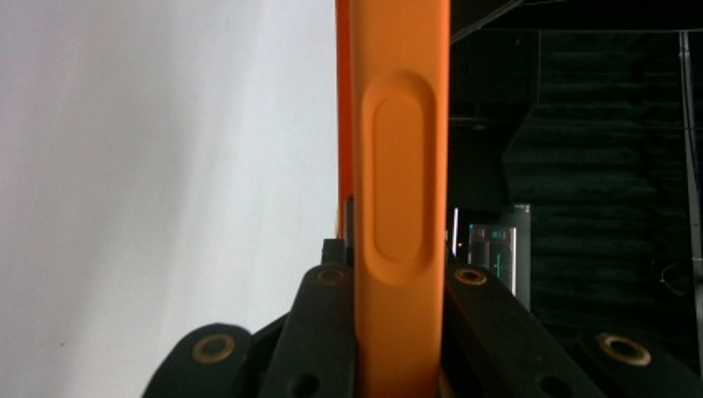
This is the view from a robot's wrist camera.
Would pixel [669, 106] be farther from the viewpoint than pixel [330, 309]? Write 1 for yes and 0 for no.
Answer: 1
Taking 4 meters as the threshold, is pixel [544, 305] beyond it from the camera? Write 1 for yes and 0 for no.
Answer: 0
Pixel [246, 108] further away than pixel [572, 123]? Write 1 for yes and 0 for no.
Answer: 0
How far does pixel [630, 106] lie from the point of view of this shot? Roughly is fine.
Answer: 2.2 meters
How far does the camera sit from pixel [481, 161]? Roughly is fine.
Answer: 1.9 meters
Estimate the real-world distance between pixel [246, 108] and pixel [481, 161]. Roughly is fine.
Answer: 1.9 meters
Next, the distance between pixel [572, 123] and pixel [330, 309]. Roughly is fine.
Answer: 2.6 meters
